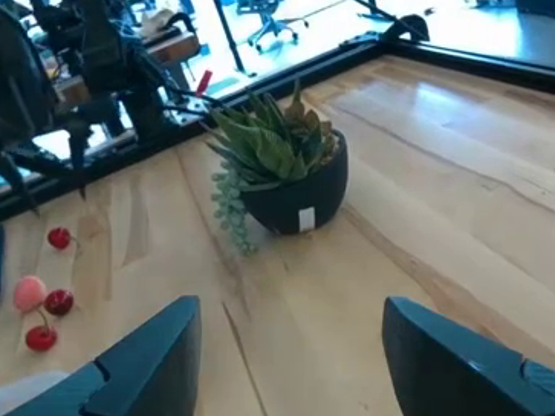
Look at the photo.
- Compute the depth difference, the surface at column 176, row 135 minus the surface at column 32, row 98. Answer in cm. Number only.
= 26.6
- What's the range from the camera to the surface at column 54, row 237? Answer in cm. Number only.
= 54.9
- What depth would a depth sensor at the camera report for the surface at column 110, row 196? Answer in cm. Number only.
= 63.5
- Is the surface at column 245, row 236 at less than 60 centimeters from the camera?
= Yes
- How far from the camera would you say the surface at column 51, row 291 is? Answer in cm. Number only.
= 46.7
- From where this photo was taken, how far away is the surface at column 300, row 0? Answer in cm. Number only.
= 406.9
